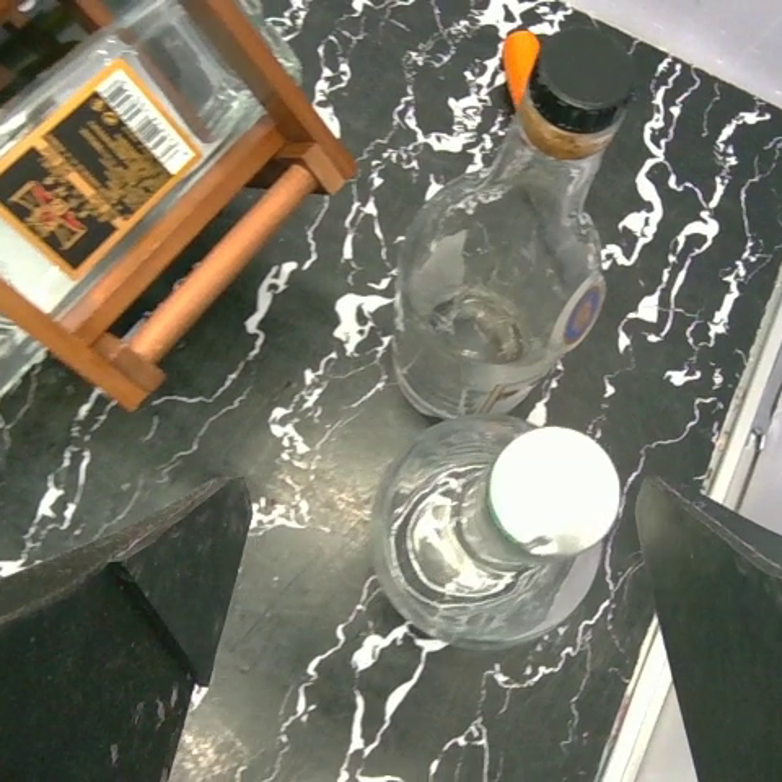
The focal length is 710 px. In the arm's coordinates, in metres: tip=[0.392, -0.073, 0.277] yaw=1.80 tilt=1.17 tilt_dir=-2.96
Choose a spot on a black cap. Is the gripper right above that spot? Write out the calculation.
Black cap: at (580, 77)
Where the gripper would land: (383, 565)
Error right in the picture ≈ 0.039 m
Error up in the picture ≈ 0.113 m
Picture right, in the arm's axes = (cos(yaw), sin(yaw)) = (cos(1.80), sin(1.80)) = (-0.227, 0.974)
Picture up, in the arm's axes = (-sin(yaw), cos(yaw)) = (-0.974, -0.227)
Move = error right · picture right + error up · picture up = 0.039 · (-0.227, 0.974) + 0.113 · (-0.974, -0.227) = (-0.119, 0.012) m
Goal = tip + move = (0.392, -0.073) + (-0.119, 0.012) = (0.273, -0.061) m
Length of the move = √((-0.119)² + 0.012²) = 0.120 m
Lined up (within 0.02 m)? 0.120 ≥ 0.02, so no
